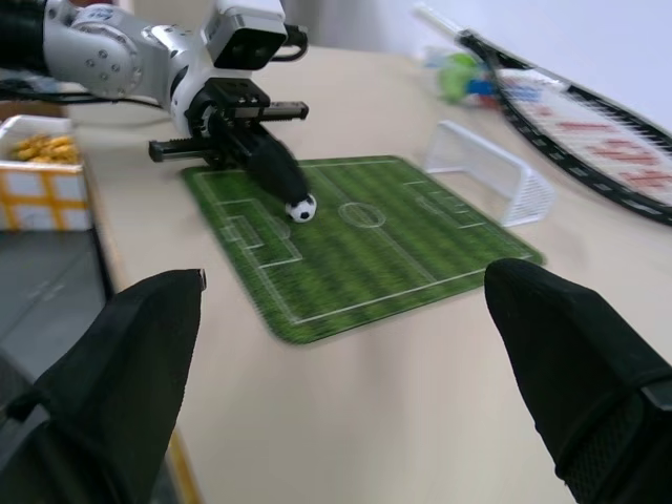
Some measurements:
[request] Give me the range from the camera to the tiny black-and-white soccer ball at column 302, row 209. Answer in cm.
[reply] approx. 28.5 centimeters
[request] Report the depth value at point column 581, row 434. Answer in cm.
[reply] approx. 6.8 centimeters
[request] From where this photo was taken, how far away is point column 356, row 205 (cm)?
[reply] approx. 33.7 centimeters
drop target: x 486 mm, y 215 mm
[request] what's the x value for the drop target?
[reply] The drop target's x value is 486 mm.
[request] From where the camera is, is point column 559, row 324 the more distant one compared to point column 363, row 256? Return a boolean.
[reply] false
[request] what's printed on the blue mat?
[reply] The mat is green; it has white pitch markings.
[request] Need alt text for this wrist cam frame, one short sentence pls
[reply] A robot arm reaches its gripper down to a tiny ball on a miniature soccer field mat.
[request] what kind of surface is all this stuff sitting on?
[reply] A pale beige tabletop.
